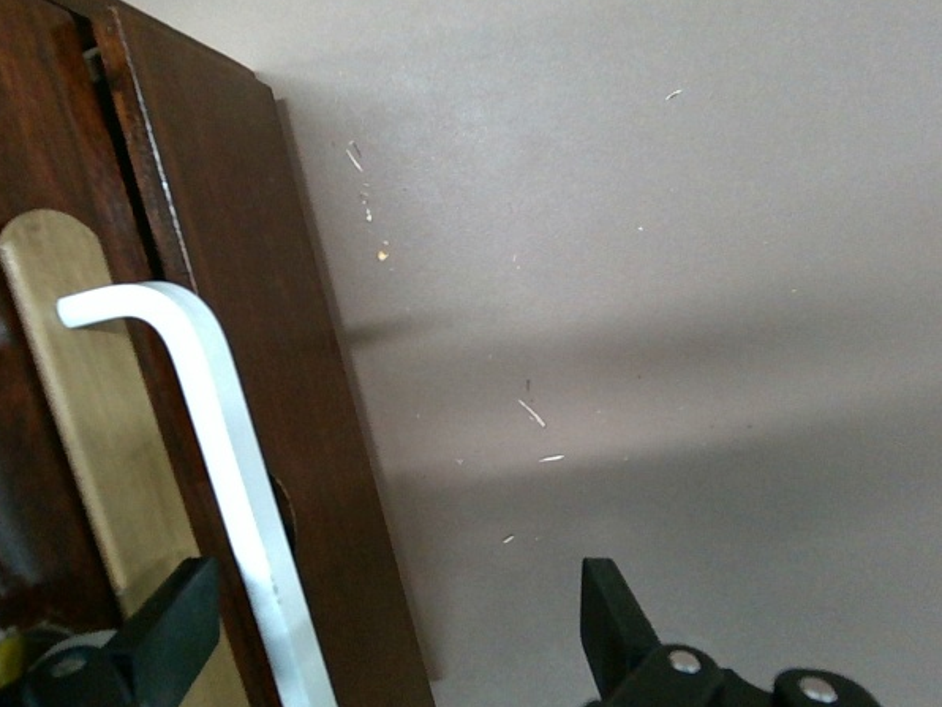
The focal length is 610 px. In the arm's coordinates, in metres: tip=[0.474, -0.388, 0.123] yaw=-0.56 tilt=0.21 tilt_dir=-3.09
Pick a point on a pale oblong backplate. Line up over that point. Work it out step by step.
Pale oblong backplate: pixel (81, 431)
Spot straight below the gripper: (467, 414)
Error right in the picture ≈ -0.065 m
Error up in the picture ≈ 0.049 m (measured parallel to the ground, though from here the point appears below the landing spot)
Picture right, in the arm's axes = (cos(yaw), sin(yaw)) = (cos(-0.56), sin(-0.56)) = (0.847, -0.531)
Picture up, in the arm's axes = (-sin(yaw), cos(yaw)) = (0.531, 0.847)
Move = error right × picture right + error up × picture up = -0.065 × (0.847, -0.531) + 0.049 × (0.531, 0.847) = (-0.029, 0.076) m
Goal = tip + move = (0.474, -0.388) + (-0.029, 0.076) = (0.445, -0.312) m
Distance to move = √((-0.029)² + 0.076²) = 0.081 m
Lined up before the move (within 0.02 m)? 0.081 ≥ 0.02, so no
